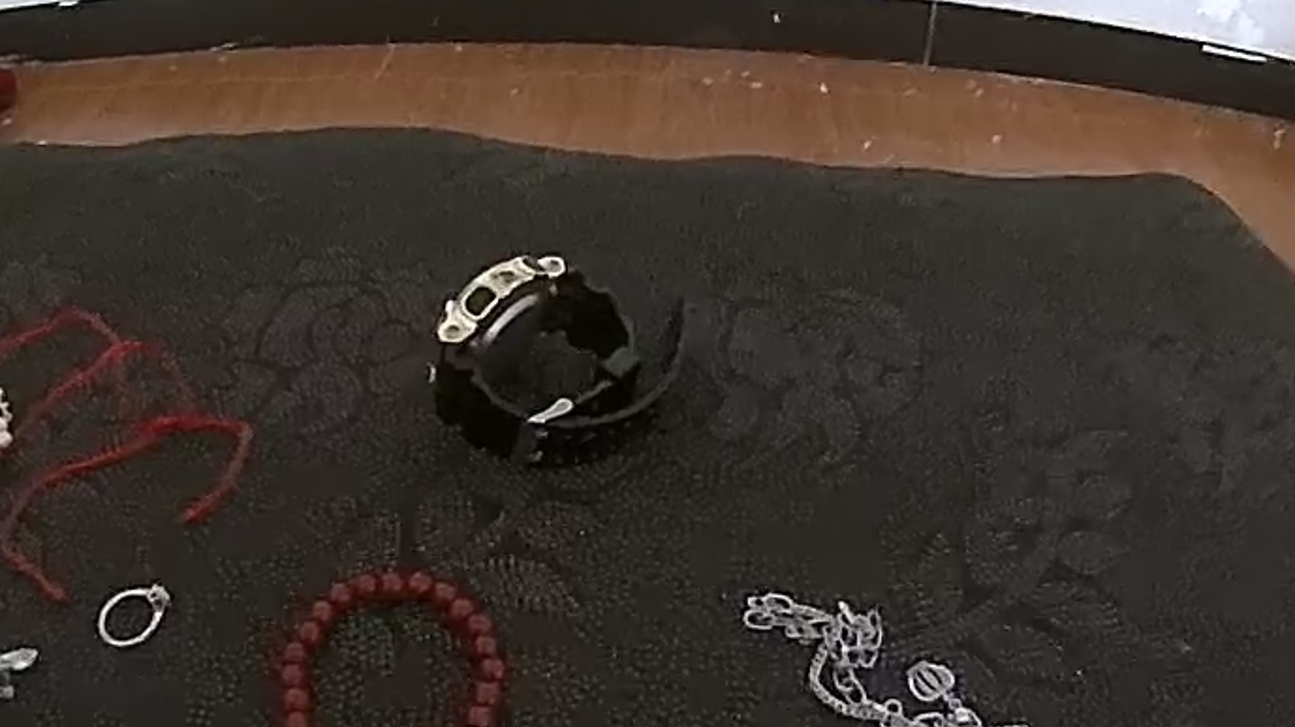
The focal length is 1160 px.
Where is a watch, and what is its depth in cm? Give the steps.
Location: (538, 371)
Edge pixels: (438, 320), (658, 406)
Size in pixels = √((658 − 438)² + (406 − 320)²) = 236 px
Physical size ≈ 7.2 cm
Distance = focal length × physical size ÷ size in pixels = 1160 × 7.2 ÷ 236 = 35.4 cm
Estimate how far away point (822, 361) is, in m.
0.39
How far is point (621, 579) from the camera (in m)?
0.32
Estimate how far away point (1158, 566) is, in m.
0.33
